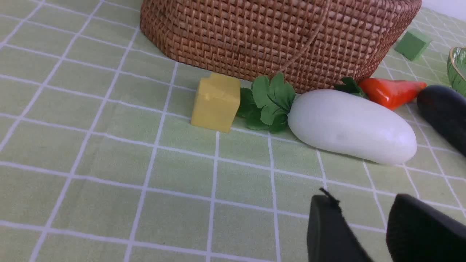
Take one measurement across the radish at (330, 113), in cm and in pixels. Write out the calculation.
Physical span ≈ 5.2 cm
Edges: (320, 148), (337, 91)
Span in pixels = √((337 - 320)² + (148 - 91)²) = 59 px
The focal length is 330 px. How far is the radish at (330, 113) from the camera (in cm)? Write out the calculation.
Depth = focal length · physical span / span in pixels = 330 · 5.2 / 59 = 29.1 cm
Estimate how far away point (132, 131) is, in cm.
24.4
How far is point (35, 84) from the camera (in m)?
0.242
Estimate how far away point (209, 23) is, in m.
0.291
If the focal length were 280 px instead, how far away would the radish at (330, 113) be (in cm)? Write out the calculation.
Depth = focal length · physical span / span in pixels = 280 · 5.2 / 59 = 24.7 cm
